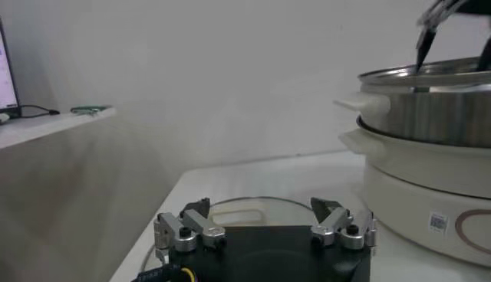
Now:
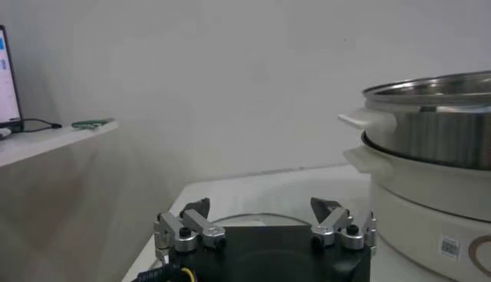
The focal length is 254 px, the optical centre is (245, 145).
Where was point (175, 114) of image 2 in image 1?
[173, 101]
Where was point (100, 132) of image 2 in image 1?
[99, 117]
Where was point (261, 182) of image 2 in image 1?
[259, 168]
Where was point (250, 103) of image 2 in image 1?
[248, 90]
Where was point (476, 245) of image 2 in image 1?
[462, 219]
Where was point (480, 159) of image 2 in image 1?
[470, 136]
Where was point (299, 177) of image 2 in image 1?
[296, 163]
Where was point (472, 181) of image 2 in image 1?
[460, 159]
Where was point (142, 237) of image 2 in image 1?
[139, 226]
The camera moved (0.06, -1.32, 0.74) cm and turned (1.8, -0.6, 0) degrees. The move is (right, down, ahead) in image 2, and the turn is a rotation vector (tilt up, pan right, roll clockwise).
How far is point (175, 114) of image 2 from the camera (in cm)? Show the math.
Same point in image 1: (173, 101)
Lens distortion: small
Without the rotation = (173, 101) rotated by (-1.8, 0.6, 0) degrees = (176, 109)
Parallax in y = 109 - 114 = -5 px, too small to triangulate
Estimated depth ≈ 69.1 cm
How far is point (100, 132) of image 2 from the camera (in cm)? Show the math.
Same point in image 1: (99, 117)
Lens distortion: small
Without the rotation = (99, 117) rotated by (-1.8, 0.6, 0) degrees = (103, 125)
Parallax in y = 125 - 132 = -7 px, too small to triangulate
Estimated depth ≈ 51.7 cm
